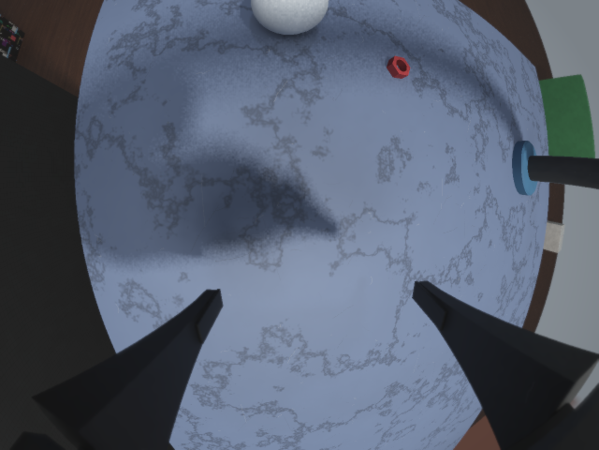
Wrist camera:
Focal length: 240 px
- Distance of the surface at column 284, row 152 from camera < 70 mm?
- no
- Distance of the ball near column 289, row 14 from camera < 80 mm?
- no
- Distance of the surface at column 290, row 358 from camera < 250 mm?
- yes
